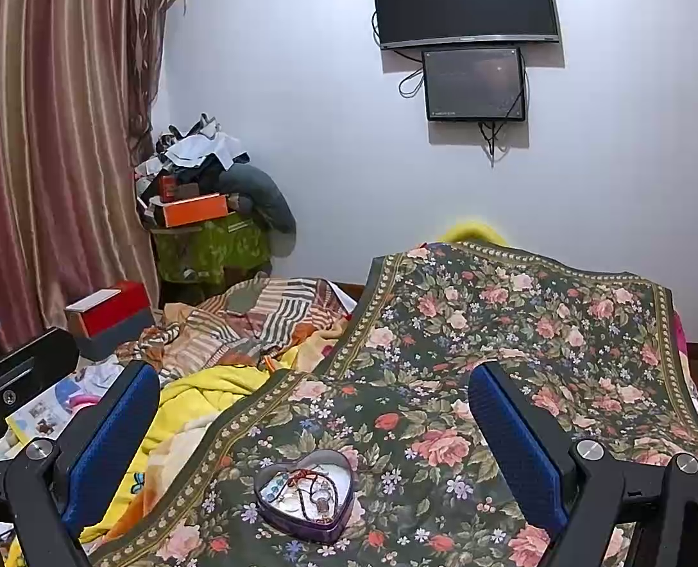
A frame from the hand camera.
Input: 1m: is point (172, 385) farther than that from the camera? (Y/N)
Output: N.
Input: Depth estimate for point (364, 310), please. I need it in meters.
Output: 0.83m.
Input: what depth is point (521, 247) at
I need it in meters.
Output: 1.53m.
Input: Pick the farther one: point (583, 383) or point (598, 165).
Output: Point (598, 165).
